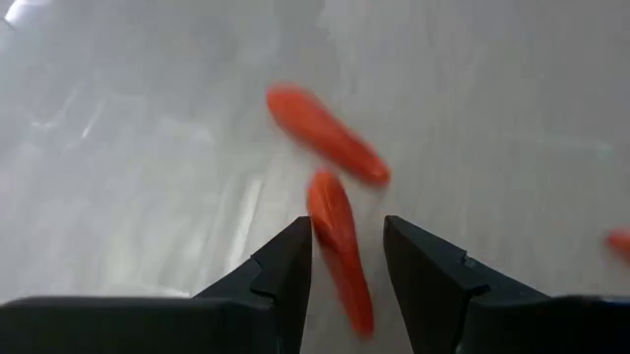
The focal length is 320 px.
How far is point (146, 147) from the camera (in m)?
0.129
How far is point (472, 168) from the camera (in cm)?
12.9
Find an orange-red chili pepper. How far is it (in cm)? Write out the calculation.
Position in the image: (300, 113)
Opposite edges: (268, 88), (388, 179)
Apparent span = √((388 − 268)² + (179 − 88)²) = 151 px
Actual span ≈ 6.5 cm
Distance from the camera = focal length × actual span / apparent span = 320 × 6.5 / 151 = 13.8 cm
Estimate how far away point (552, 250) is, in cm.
11.9
